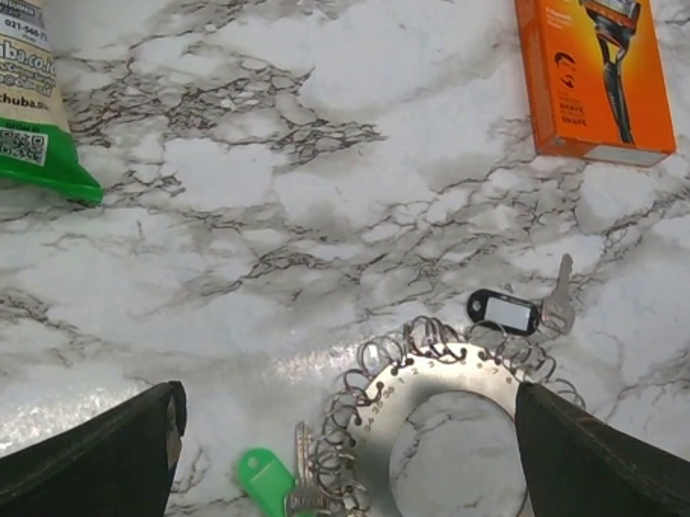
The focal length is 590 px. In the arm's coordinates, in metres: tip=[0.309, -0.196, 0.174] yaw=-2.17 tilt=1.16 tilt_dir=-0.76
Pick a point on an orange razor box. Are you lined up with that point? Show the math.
Orange razor box: pixel (589, 46)
Spot straight below the gripper: (252, 440)
Error right in the picture ≈ 0.207 m
Error up in the picture ≈ 0.265 m
Picture right, in the arm's axes = (cos(yaw), sin(yaw)) = (cos(-2.17), sin(-2.17)) = (-0.564, -0.826)
Picture up, in the arm's axes = (-sin(yaw), cos(yaw)) = (0.826, -0.564)
Move = error right × picture right + error up × picture up = 0.207 × (-0.564, -0.826) + 0.265 × (0.826, -0.564) = (0.102, -0.320) m
Goal = tip + move = (0.309, -0.196) + (0.102, -0.320) = (0.411, -0.516) m
Length of the move = √(0.102² + (-0.320)²) = 0.336 m
Lined up (within 0.02 m)? 0.336 ≥ 0.02, so no
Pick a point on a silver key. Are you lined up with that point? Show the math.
Silver key: pixel (306, 502)
Spot straight below the gripper: (252, 440)
Error right in the picture ≈ 0.028 m
Error up in the picture ≈ -0.030 m
Picture right, in the arm's axes = (cos(yaw), sin(yaw)) = (cos(-2.17), sin(-2.17)) = (-0.564, -0.826)
Picture up, in the arm's axes = (-sin(yaw), cos(yaw)) = (0.826, -0.564)
Move = error right × picture right + error up × picture up = 0.028 × (-0.564, -0.826) + (-0.030) × (0.826, -0.564) = (-0.041, -0.006) m
Goal = tip + move = (0.309, -0.196) + (-0.041, -0.006) = (0.268, -0.202) m
Length of the move = √((-0.041)² + (-0.006)²) = 0.041 m
Lined up (within 0.02 m)? 0.041 ≥ 0.02, so no
